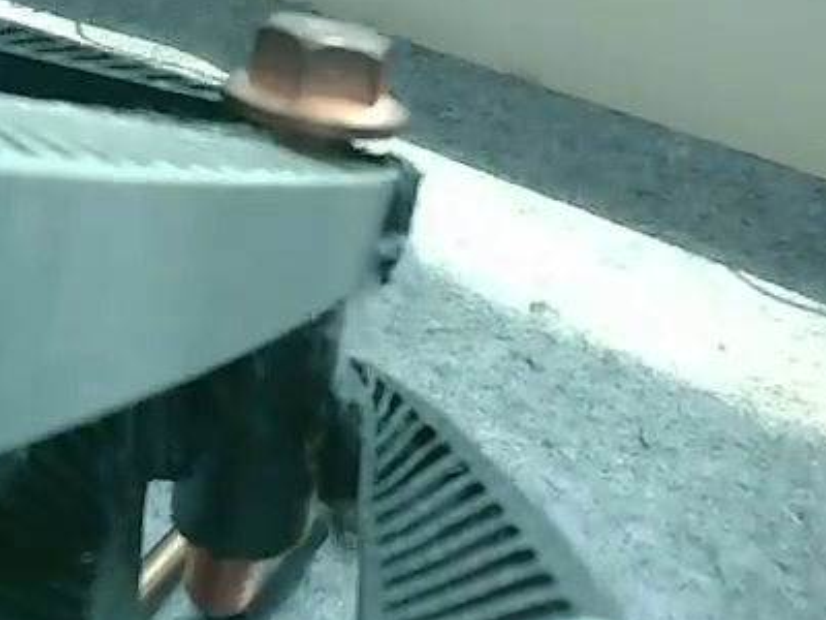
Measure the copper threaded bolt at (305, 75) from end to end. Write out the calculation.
Physical size ≈ 1.6 cm
Opposite edges: (248, 62), (391, 95)
Size in the image = sqrt((391 - 248)^2 + (95 - 62)^2) = 147 px
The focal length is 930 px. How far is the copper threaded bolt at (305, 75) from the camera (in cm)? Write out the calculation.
Distance = focal length * physical size / size in the image = 930 * 1.6 / 147 = 10.1 cm
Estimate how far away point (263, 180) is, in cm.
7.7
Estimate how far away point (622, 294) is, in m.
0.350
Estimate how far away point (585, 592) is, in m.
0.082
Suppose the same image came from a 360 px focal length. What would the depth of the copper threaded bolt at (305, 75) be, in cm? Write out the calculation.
Distance = focal length * physical size / size in the image = 360 * 1.6 / 147 = 3.9 cm
